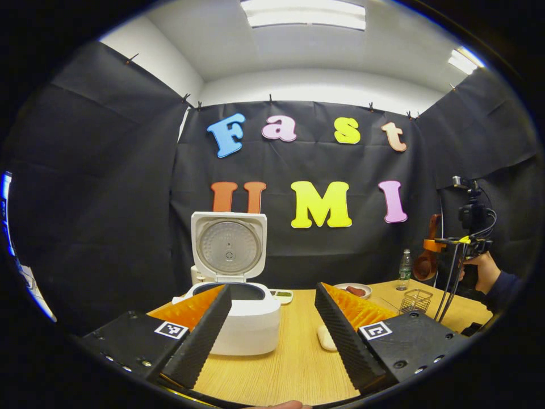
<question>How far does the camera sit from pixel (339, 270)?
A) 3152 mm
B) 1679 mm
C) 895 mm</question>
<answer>C</answer>
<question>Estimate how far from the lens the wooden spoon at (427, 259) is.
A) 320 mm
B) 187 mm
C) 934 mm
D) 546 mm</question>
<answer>A</answer>
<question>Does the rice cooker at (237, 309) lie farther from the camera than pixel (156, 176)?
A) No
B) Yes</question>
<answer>A</answer>
